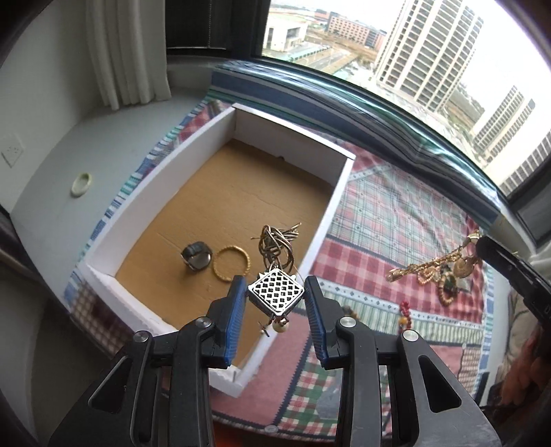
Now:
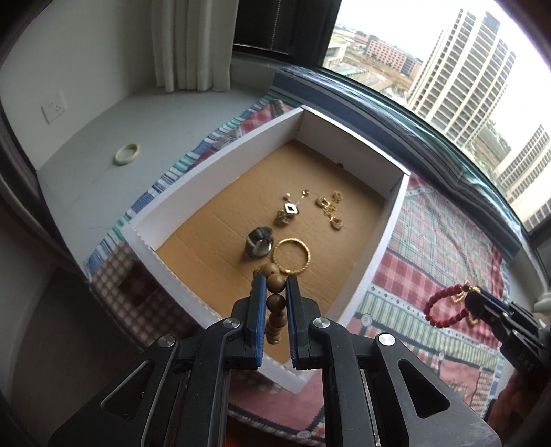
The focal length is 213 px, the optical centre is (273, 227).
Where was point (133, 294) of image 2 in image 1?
[103, 318]
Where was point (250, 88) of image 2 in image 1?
[192, 91]
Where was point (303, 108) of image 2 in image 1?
[234, 107]
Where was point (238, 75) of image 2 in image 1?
[179, 79]
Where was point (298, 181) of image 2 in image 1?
[237, 183]
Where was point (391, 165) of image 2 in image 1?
[330, 150]
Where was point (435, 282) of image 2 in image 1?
[396, 266]
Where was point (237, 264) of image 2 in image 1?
[182, 279]
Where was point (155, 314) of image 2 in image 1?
[123, 332]
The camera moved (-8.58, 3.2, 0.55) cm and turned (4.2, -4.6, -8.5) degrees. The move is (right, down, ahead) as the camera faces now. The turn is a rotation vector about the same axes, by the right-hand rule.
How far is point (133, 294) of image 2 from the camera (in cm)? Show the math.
Same point in image 1: (103, 318)
Lens distortion: too large to triangulate
Estimated depth ≈ 28.8 cm
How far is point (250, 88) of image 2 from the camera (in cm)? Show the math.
Same point in image 1: (192, 91)
Lens distortion: too large to triangulate
Estimated depth ≈ 67.6 cm
